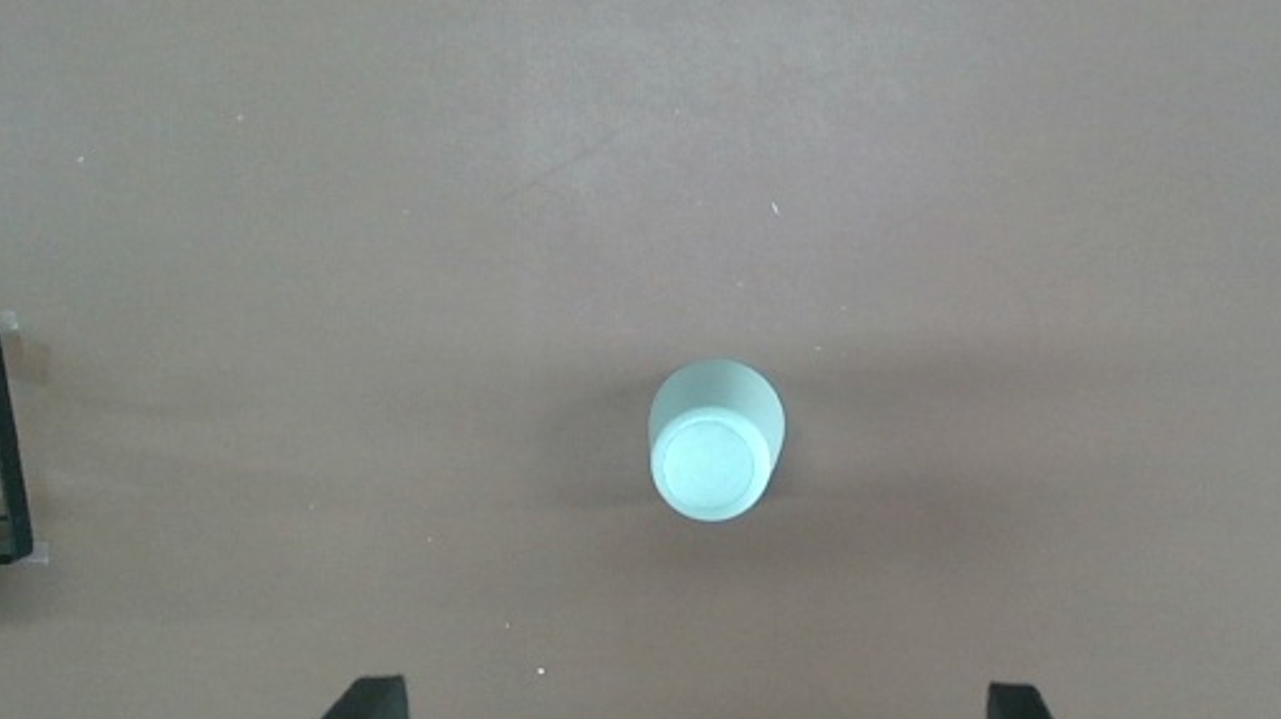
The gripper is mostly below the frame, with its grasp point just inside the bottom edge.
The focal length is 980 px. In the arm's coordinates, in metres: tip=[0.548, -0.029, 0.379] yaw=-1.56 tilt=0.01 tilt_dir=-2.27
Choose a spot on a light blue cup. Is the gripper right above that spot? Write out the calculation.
Light blue cup: pixel (720, 411)
Spot straight below the gripper: (738, 381)
Offset right in the image ≈ -0.009 m
Offset up in the image ≈ -0.006 m
Image right, in the arm's axes = (cos(yaw), sin(yaw)) = (cos(-1.56), sin(-1.56)) = (0.011, -1.000)
Image up, in the arm's axes = (-sin(yaw), cos(yaw)) = (1.000, 0.011)
Move = offset right * image right + offset up * image up = -0.009 * (0.011, -1.000) + (-0.006) * (1.000, 0.011) = (-0.006, 0.009) m
Target = tip + move = (0.548, -0.029) + (-0.006, 0.009) = (0.542, -0.020) m
Distance to move = sqrt((-0.006)^2 + 0.009^2) = 0.011 m
Lined up (within 0.02 m)? 0.011 < 0.02, so yes
